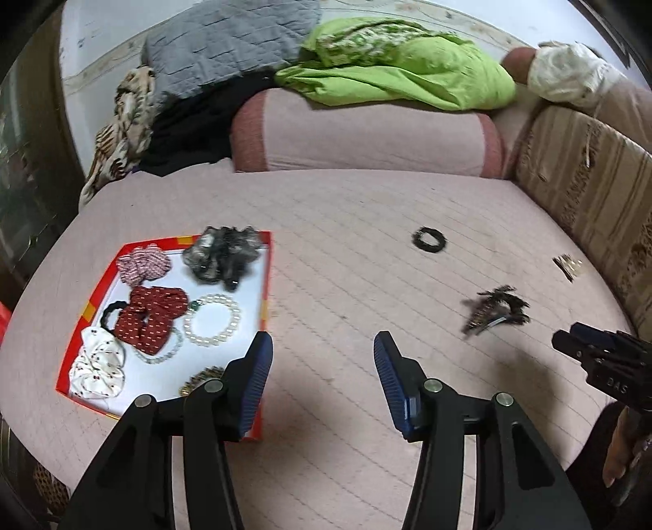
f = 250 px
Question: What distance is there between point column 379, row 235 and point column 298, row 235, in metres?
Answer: About 0.125m, straight-line.

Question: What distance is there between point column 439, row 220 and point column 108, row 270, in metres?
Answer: About 0.559m, straight-line.

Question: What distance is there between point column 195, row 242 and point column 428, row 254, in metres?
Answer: About 0.327m, straight-line.

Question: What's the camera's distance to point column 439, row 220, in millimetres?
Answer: Depth: 413mm.

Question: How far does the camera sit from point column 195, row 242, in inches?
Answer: That's 11.3in.

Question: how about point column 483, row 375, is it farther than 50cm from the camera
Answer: No

